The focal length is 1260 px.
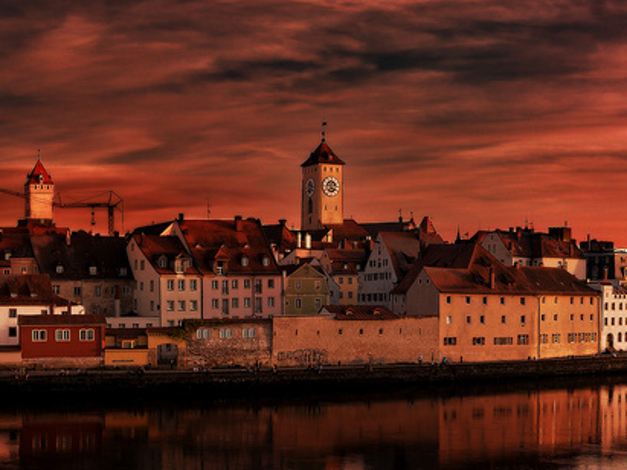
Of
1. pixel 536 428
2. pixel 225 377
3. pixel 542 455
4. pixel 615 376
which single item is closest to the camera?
pixel 542 455

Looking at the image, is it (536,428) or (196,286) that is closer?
(536,428)

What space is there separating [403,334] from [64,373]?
21.8 metres

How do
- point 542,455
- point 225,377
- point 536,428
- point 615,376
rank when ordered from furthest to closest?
point 615,376, point 225,377, point 536,428, point 542,455

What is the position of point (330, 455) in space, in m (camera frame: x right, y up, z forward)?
(0.54, -7.62, 43.95)

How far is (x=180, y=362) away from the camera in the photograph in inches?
2643

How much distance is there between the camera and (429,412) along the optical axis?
57.7 m

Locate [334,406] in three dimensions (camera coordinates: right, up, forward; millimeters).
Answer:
(939, -8017, 59357)

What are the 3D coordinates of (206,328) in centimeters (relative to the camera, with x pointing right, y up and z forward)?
(-587, -513, 6879)

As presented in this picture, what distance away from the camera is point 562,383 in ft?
238

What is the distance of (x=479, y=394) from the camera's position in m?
66.0

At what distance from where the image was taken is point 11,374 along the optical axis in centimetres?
6067

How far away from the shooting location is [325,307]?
253ft

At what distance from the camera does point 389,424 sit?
2082 inches

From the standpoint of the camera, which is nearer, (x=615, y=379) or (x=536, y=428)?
(x=536, y=428)

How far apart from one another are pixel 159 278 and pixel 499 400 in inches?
948

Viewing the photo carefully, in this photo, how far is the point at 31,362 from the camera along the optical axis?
6324cm

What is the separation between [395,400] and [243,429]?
46.1 ft

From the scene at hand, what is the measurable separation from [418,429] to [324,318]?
21591 mm

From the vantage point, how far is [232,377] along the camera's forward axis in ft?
213

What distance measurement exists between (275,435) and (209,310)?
102ft

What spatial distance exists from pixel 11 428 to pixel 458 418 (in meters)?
19.4

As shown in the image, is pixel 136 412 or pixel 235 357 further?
pixel 235 357
